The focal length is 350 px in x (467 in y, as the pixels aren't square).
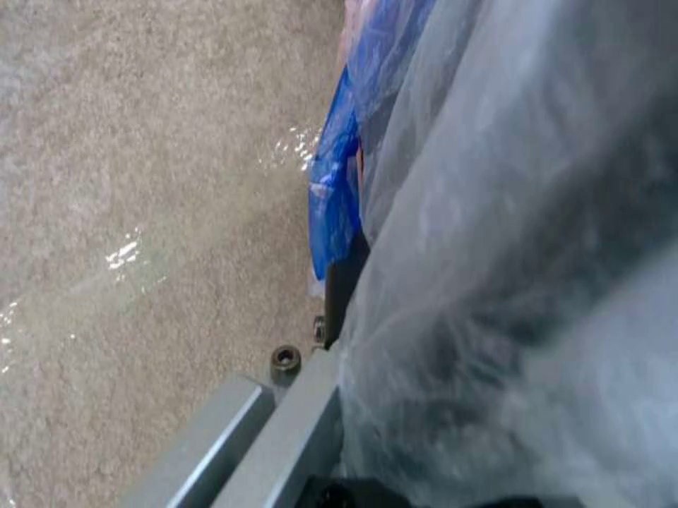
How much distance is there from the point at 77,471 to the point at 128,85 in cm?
24.2

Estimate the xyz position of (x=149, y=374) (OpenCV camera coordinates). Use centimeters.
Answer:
(-14.8, 7.1, 26.7)

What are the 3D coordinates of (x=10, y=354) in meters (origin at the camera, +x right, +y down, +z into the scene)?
(-0.249, 0.057, 0.259)

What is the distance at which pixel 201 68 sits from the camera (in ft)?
1.057

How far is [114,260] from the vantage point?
0.279 m

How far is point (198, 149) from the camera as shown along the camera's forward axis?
305 mm

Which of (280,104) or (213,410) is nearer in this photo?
(213,410)

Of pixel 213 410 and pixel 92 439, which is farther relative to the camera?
pixel 92 439

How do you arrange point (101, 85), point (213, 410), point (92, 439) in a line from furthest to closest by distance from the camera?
1. point (101, 85)
2. point (92, 439)
3. point (213, 410)

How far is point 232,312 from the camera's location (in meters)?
0.284

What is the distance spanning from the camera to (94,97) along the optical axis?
0.993ft

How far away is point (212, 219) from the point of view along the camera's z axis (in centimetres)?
29.5

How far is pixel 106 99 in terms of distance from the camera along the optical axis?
30.4 centimetres

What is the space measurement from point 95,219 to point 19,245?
5.8 cm

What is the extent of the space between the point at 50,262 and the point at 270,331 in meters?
0.181

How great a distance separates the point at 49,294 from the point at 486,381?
12.93 inches

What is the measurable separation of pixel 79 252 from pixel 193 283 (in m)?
0.093

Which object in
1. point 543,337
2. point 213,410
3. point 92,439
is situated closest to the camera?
point 543,337

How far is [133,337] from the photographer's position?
271mm

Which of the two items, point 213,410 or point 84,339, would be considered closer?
point 213,410

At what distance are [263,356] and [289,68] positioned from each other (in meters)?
0.208

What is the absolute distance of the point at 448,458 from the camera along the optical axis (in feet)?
0.226

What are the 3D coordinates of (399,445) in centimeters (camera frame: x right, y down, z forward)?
(1.3, 3.1, 7.4)
